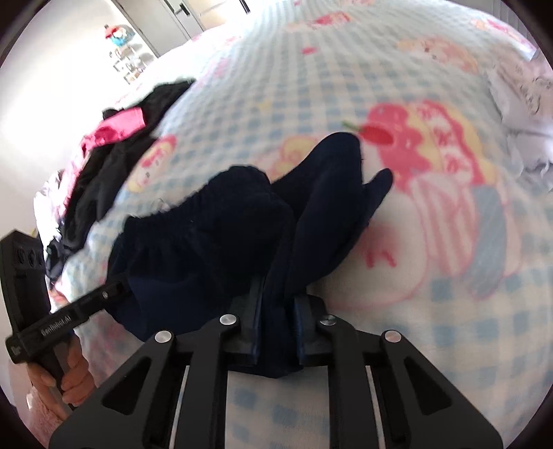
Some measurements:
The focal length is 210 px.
Which lies at a shorter distance from the camera: the spot at [175, 292] or the spot at [400, 284]?
Going with the spot at [400, 284].
Which lies at a shorter distance from the camera: the spot at [223, 109] or the spot at [345, 332]?
Going with the spot at [345, 332].
Which lies at a shorter distance from the camera: the spot at [382, 126] or the spot at [305, 92]?
Going with the spot at [382, 126].
What's the distance from my viewpoint to the spot at [439, 203]?
11.3 cm, roughly.
If you measured straight from the spot at [175, 292] to the spot at [382, 126] with a ruler, what would you get?
Best guess: 21.8 cm.
